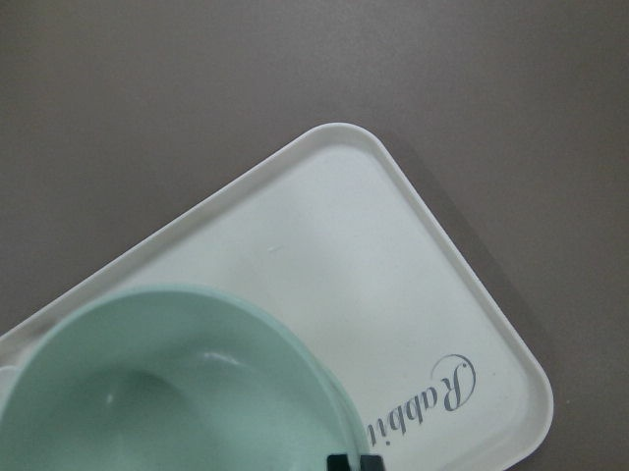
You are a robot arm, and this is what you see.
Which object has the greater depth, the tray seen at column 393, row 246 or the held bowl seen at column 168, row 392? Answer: The tray
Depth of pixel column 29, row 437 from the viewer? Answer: 19.0 cm
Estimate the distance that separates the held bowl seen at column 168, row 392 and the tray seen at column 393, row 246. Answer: 14.8 cm
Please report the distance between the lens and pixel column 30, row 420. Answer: 19.1 cm
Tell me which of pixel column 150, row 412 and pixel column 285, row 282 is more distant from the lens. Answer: Pixel column 285, row 282
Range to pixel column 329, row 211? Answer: 28.4 cm
